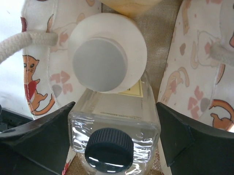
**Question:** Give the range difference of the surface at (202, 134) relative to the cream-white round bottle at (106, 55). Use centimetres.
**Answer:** about -2.5 centimetres

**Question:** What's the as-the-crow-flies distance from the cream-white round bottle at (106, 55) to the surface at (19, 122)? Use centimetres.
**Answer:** about 35.8 centimetres

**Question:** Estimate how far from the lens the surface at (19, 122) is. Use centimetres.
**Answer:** about 34.5 centimetres

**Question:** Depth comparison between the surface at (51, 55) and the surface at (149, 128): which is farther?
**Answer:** the surface at (51, 55)

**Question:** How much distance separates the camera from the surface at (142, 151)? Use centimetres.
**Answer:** about 10.8 centimetres

